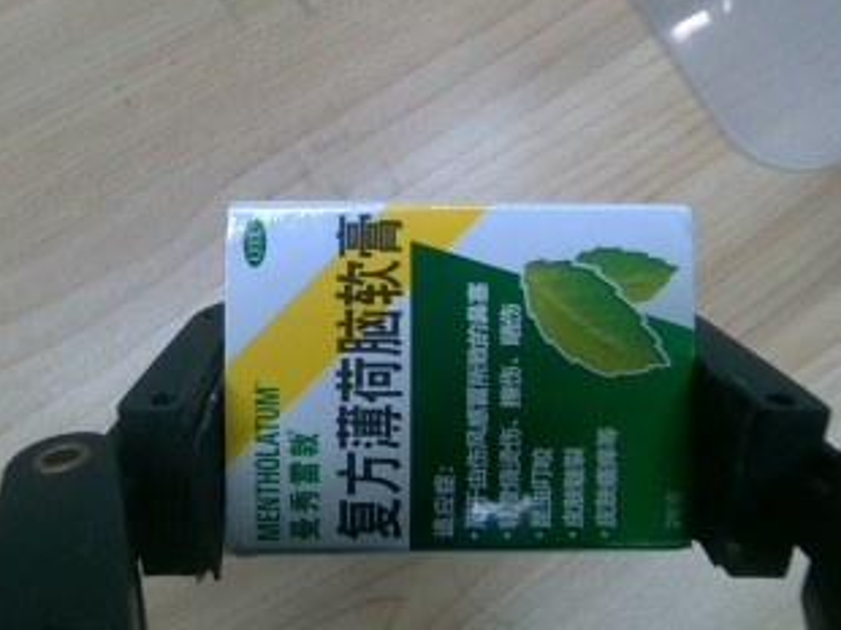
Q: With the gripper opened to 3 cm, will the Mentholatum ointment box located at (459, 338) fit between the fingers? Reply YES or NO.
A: NO
